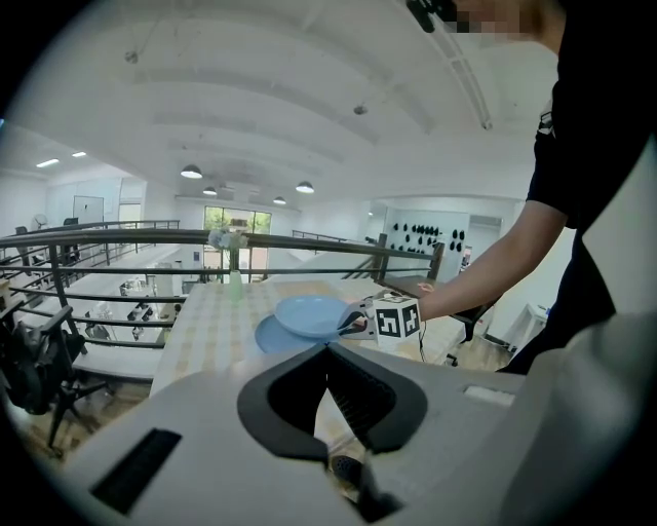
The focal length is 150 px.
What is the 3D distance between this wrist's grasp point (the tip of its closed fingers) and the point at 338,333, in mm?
297

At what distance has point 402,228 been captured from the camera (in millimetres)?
4460

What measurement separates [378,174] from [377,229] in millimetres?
1888

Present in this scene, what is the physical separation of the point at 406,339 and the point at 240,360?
1.238 ft

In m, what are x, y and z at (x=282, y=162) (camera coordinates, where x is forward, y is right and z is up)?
(4.009, -1.335, 3.025)

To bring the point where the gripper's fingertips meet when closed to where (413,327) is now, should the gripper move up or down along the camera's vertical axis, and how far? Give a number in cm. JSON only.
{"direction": "down", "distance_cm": 6.1}

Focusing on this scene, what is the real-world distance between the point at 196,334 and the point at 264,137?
4.326 metres

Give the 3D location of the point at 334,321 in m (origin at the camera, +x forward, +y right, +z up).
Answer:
(0.470, 0.019, -0.175)

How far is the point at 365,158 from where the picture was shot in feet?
11.420

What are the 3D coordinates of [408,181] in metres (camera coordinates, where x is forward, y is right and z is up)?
(2.813, 1.670, 1.758)

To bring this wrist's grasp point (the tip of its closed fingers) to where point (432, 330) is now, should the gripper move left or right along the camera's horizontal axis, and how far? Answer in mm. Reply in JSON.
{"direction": "right", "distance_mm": 445}

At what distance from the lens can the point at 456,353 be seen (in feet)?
4.663

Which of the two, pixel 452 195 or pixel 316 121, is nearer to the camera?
pixel 452 195

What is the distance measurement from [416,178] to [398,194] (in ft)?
1.644

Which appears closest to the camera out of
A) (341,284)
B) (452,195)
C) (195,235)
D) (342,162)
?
(195,235)

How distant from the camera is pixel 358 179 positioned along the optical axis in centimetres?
378.3

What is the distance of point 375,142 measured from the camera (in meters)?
3.048

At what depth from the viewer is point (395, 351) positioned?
1.420ft

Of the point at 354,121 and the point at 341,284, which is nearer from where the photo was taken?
the point at 341,284

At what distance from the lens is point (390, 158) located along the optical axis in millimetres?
2989

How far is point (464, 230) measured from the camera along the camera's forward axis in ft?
10.249

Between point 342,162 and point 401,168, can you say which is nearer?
point 401,168

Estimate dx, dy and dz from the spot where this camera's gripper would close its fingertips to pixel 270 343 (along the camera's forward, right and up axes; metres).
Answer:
(0.272, -0.164, -0.159)

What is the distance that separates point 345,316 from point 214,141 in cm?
484.3

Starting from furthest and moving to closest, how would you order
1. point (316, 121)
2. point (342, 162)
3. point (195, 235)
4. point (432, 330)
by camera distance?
point (342, 162) → point (316, 121) → point (195, 235) → point (432, 330)

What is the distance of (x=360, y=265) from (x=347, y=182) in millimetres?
2507

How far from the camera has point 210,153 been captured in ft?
10.116
